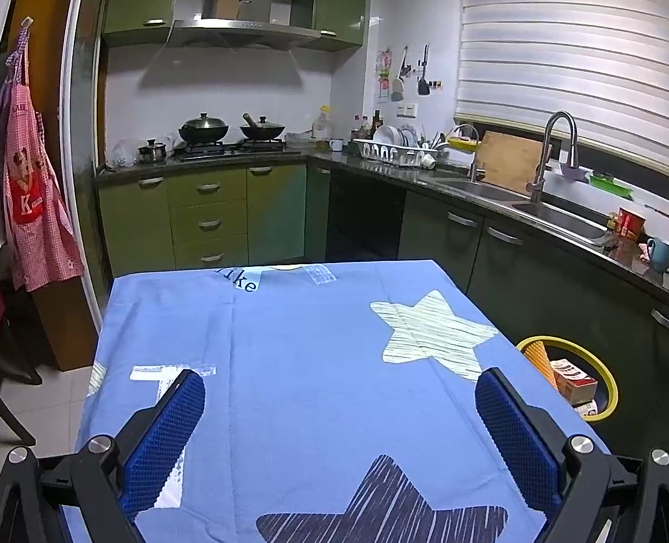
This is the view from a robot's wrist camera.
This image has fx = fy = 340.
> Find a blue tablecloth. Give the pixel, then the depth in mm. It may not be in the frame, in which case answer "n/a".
(312, 359), 444 millimetres
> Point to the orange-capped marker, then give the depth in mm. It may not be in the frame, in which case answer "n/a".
n/a
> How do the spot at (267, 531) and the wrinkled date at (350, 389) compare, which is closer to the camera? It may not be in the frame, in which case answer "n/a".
n/a
